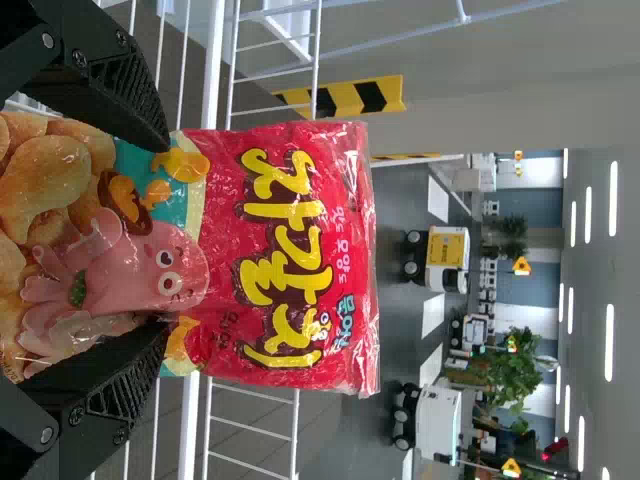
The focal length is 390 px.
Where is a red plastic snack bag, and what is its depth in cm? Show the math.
Position in the image: (287, 310)
Edge pixels: (280, 125), (281, 385)
Apparent size = sqrt((281 - 280)**2 + (385 - 125)**2) = 260 px
Actual size ~ 12.9 cm
Distance from the camera = focal length * actual size / apparent size = 390 * 12.9 / 260 = 19.4 cm
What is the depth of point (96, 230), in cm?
17.0
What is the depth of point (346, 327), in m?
0.20
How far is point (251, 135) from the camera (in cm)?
19.2
